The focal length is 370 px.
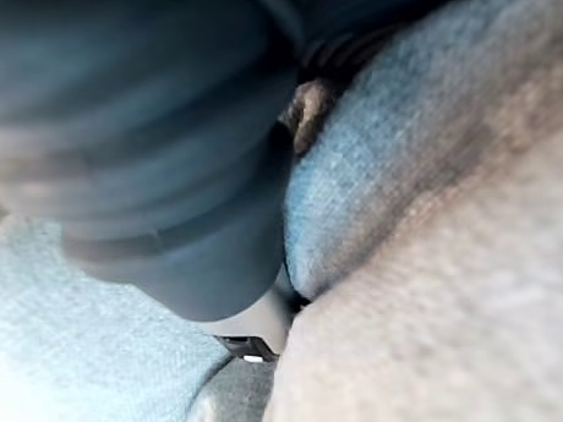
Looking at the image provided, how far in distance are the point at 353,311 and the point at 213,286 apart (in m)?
0.02

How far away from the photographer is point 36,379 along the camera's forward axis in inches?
3.51

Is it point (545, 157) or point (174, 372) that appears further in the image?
point (174, 372)

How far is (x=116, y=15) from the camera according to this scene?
0.03m

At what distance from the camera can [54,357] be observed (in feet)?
0.28

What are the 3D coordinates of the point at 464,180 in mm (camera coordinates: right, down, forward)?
(23, -4, 46)

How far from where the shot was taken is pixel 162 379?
89 millimetres

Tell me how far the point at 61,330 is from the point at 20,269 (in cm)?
1.6

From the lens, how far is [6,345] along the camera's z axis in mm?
86

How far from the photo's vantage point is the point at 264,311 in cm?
6.9

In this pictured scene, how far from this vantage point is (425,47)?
2.04 inches

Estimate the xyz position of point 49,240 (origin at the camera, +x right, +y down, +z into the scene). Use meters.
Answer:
(-0.050, 0.007, 0.084)

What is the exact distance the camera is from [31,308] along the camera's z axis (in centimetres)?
8.5

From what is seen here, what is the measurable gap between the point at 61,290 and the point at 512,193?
8.8cm

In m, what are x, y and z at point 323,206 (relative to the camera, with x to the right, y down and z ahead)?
(0.007, -0.001, 0.063)

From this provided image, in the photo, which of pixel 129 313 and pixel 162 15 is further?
pixel 129 313

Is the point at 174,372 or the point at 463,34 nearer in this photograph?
the point at 463,34

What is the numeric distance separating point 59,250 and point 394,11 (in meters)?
0.08

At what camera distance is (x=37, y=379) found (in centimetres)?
8.9

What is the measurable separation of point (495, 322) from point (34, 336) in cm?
9.4
